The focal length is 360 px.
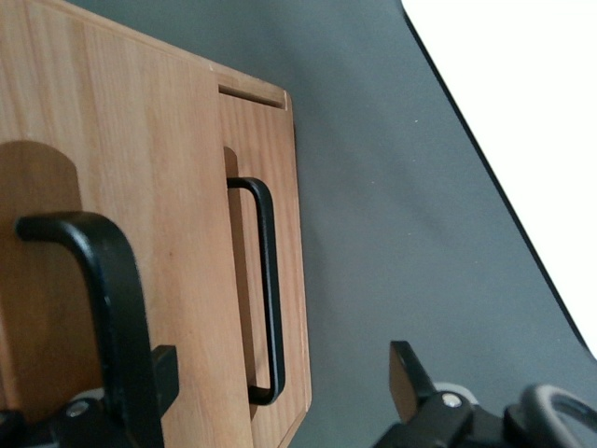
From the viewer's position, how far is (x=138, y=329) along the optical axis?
0.10m

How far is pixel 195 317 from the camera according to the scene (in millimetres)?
185

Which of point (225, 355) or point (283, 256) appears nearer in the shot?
point (225, 355)

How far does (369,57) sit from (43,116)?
27.7 centimetres

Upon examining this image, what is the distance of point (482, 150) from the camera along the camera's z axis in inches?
11.77

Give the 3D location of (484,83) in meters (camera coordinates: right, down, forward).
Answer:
(0.148, -0.115, 0.290)

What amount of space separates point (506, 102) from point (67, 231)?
0.31 meters

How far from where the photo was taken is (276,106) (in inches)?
13.39

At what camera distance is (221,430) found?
0.664ft

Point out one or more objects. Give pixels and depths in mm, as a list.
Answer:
- beige tray [522,112]: 284 mm

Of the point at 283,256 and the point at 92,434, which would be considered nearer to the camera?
the point at 92,434

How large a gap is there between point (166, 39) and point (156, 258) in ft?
1.14

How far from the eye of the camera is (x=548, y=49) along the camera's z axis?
0.887 feet

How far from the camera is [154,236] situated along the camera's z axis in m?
0.16

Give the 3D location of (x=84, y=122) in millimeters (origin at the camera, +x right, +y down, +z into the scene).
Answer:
(-81, -38, 133)

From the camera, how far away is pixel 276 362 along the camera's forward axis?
0.26m

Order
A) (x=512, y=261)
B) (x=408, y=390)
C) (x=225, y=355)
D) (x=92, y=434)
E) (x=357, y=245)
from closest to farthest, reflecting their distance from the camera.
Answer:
(x=92, y=434), (x=408, y=390), (x=225, y=355), (x=512, y=261), (x=357, y=245)

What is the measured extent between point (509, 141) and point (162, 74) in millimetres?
264
